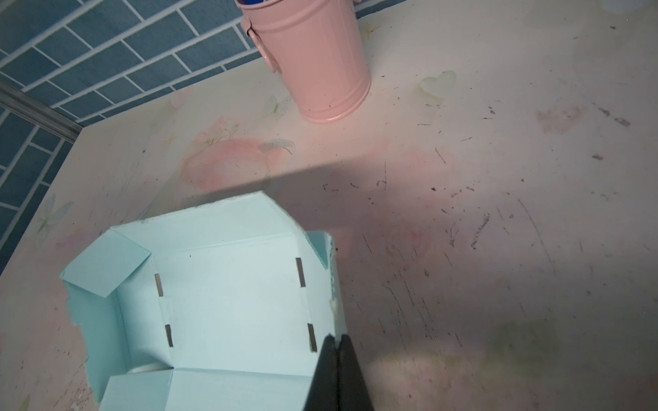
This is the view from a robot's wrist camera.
How much distance separates the camera from the pink pen cup at (313, 60)? [millimetres] Roughly is fine.
Answer:
206 millimeters
Report the depth value at the spot at pixel (144, 256). [millimetres] Roughly is fine.
Answer:
195 millimeters
Does the spot at pixel (341, 111) lie farther from the camera than the spot at pixel (420, 277)? Reply YES or NO.
Answer:
YES
Tell me the distance between the camera and the spot at pixel (435, 183). [millimetres] Roughly is fine.
Answer:
198 millimeters
